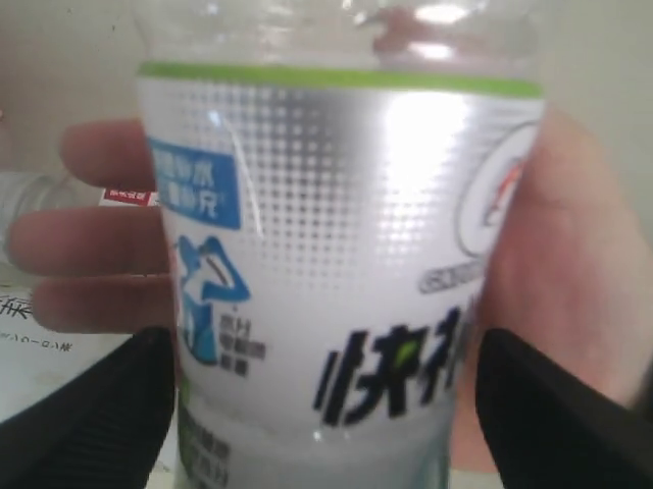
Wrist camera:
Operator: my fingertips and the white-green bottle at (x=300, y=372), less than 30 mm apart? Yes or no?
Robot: no
